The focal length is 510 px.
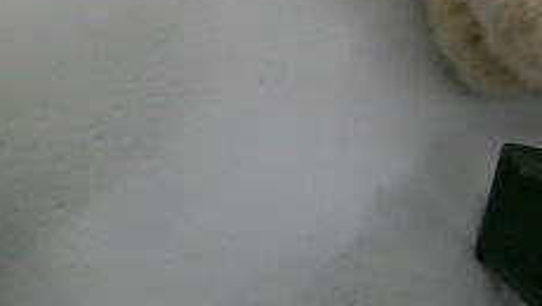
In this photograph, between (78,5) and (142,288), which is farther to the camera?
(78,5)

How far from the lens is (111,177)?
0.10 meters

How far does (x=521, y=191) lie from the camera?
0.08 metres

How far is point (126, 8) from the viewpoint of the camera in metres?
0.12

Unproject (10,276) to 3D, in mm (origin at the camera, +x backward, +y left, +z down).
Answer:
(-86, 47, 23)

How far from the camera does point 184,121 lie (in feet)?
0.35

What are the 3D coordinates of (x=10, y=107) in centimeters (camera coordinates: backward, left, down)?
(-10.1, 5.4, -1.0)

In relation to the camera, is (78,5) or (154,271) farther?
(78,5)

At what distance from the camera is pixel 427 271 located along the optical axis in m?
0.10

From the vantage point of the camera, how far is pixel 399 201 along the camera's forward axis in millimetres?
105

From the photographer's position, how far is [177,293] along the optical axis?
90 mm

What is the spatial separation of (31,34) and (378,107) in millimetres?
78

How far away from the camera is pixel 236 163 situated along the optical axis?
103 mm

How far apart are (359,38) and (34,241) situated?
0.08 m

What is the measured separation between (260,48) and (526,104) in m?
0.06

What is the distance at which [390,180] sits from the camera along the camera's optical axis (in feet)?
0.35

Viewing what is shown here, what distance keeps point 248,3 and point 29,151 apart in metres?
0.06

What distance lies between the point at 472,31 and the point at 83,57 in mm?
79

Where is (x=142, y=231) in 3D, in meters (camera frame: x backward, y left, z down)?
(-0.094, 0.024, 0.015)
